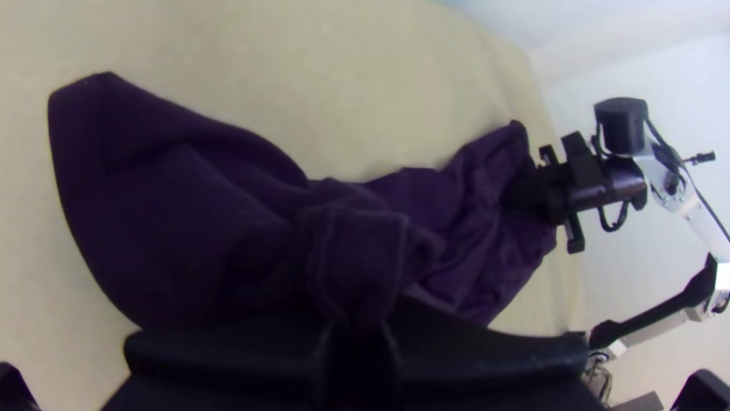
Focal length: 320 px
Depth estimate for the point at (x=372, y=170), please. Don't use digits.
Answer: Twenty-seven centimetres.
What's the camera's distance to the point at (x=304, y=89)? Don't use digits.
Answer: Twenty-four centimetres.
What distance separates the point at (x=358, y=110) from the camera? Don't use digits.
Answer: Twenty-seven centimetres.
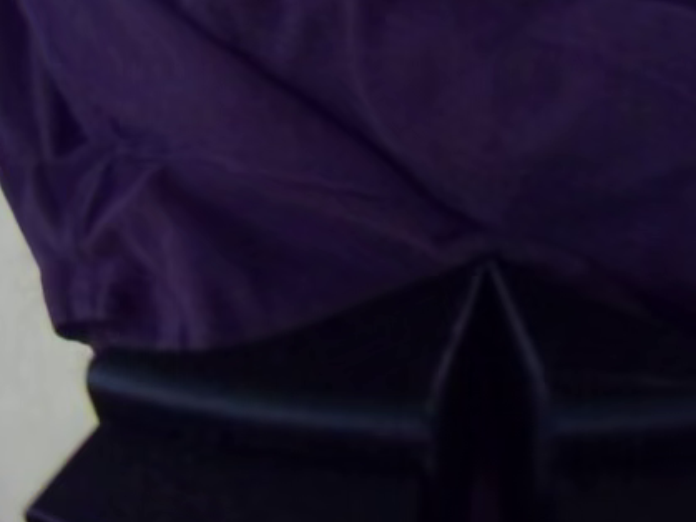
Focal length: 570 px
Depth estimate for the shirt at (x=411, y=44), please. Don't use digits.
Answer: Ten centimetres.
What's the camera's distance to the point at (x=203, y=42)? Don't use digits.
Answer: Thirteen centimetres.
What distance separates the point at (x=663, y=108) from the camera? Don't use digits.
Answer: Eight centimetres.
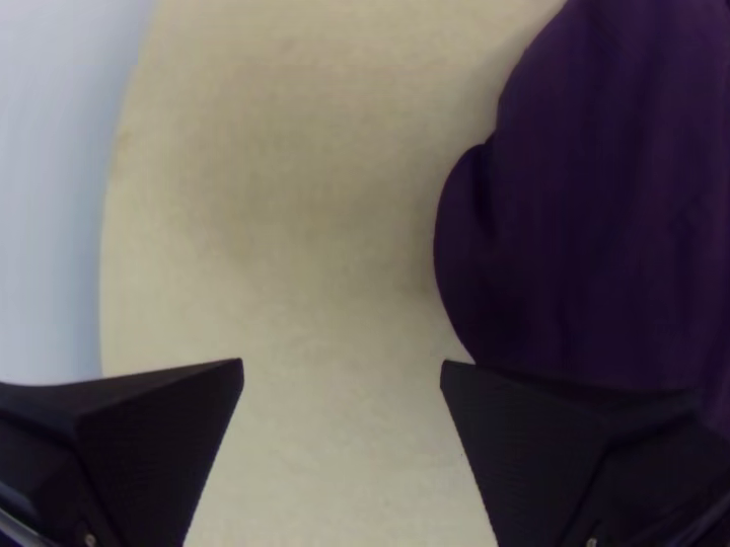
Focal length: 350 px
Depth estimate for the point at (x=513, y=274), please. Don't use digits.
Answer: Fourteen centimetres.
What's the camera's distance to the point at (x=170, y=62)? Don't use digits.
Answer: Twenty centimetres.
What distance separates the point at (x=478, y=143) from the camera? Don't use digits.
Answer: Fifteen centimetres.
